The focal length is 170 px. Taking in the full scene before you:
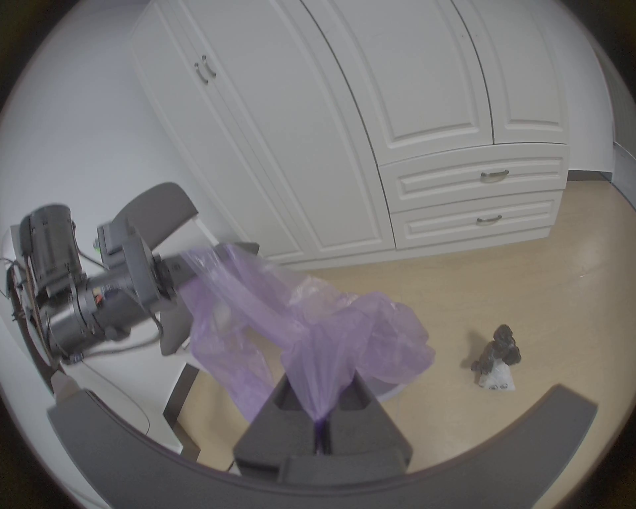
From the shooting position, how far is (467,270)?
55.8 cm

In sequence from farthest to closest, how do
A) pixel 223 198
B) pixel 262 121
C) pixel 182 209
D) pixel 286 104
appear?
pixel 223 198, pixel 182 209, pixel 262 121, pixel 286 104

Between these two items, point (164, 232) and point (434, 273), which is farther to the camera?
point (434, 273)

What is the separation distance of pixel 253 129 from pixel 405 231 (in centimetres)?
69.5

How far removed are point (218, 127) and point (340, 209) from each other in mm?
597

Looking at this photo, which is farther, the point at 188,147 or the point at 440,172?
the point at 188,147

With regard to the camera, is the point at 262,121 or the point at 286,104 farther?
the point at 262,121

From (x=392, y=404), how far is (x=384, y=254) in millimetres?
594

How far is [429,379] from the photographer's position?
0.379 metres

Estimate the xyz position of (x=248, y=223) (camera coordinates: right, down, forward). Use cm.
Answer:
(-36.3, -16.5, 84.8)

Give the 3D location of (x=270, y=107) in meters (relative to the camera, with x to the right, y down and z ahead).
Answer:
(-0.155, -0.484, 0.440)

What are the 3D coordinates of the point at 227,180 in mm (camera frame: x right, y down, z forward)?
(-413, -339, 686)

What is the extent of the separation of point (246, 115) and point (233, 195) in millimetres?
368

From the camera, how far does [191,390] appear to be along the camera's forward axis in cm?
64.8

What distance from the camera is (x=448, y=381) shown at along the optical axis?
0.346 meters

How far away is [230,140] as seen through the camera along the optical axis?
547mm

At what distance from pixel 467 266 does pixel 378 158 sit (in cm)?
55.7

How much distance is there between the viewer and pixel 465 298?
0.493 m

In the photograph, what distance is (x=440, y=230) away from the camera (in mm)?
592

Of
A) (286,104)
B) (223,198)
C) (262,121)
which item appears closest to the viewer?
(286,104)

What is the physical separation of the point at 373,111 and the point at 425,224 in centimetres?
43.8

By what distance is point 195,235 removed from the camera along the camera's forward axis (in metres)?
0.884

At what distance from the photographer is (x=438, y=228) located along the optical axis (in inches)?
23.21
